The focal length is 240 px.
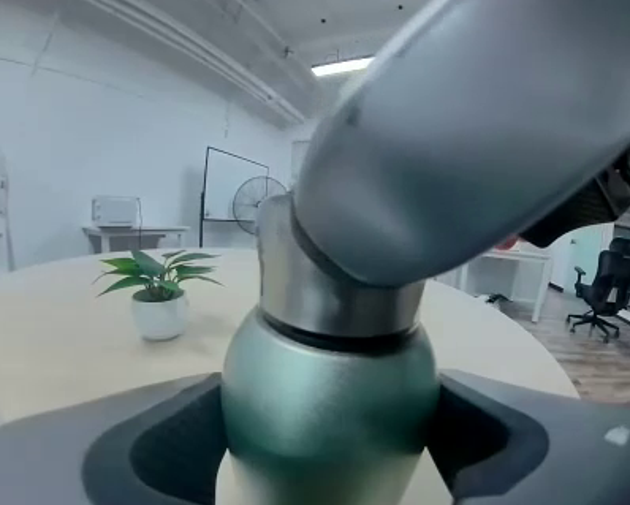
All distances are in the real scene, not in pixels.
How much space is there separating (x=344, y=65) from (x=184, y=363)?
3.180 metres

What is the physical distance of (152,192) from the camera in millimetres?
2225

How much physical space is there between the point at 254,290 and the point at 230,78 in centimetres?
318.3

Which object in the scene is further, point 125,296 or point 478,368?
point 125,296

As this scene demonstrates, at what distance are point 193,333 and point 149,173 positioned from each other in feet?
8.714

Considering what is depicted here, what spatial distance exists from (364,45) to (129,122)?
3.136m

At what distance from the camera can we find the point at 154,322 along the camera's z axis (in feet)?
0.667

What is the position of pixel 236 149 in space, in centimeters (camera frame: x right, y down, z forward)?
(-112.3, -146.6, 318.0)

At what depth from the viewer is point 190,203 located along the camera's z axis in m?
2.671

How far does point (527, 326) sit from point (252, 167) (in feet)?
12.578

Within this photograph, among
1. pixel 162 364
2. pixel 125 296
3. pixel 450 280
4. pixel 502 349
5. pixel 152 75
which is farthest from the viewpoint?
pixel 450 280

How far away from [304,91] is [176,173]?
2.711m

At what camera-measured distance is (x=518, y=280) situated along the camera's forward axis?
2.637 meters

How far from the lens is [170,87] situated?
213.6cm

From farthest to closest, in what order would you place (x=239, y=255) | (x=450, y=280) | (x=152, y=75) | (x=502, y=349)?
(x=450, y=280) > (x=152, y=75) > (x=239, y=255) > (x=502, y=349)

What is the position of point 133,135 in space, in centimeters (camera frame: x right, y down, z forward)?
(-180.5, -116.1, 192.4)

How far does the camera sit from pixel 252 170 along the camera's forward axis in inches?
125.90

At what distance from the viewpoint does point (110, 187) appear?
1814mm

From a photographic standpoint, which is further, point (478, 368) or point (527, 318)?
point (527, 318)

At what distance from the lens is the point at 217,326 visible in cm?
26.0

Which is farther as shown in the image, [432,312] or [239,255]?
[239,255]

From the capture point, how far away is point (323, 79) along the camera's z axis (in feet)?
11.377

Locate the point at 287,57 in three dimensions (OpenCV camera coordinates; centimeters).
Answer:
(-42.2, -278.1, 285.3)
